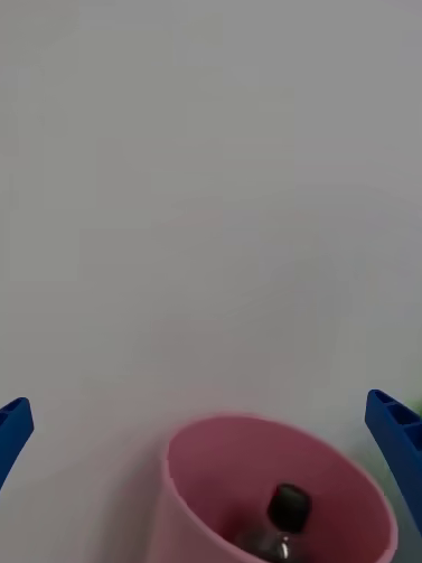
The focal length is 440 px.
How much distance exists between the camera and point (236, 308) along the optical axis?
14.54 inches

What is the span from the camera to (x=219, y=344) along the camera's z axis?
1.219 ft

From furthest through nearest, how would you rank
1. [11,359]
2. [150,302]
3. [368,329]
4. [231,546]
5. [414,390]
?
1. [414,390]
2. [368,329]
3. [150,302]
4. [11,359]
5. [231,546]

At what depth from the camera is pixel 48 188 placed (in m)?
0.27

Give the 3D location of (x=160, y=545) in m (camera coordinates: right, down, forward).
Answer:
(-0.033, 0.171, 0.282)

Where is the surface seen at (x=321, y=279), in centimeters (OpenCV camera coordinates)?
(10.2, -0.2, 40.8)

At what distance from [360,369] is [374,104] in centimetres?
26.7

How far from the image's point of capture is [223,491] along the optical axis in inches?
15.18

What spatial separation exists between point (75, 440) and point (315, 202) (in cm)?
27.3

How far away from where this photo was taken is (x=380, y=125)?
38.8 cm

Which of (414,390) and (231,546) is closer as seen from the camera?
(231,546)

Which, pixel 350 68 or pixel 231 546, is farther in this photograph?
pixel 350 68

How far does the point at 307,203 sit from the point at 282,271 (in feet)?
0.20

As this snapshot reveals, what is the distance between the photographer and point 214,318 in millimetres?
361

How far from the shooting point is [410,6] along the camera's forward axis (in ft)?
1.21

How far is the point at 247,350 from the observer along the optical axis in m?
0.39

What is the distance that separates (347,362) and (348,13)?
318 mm
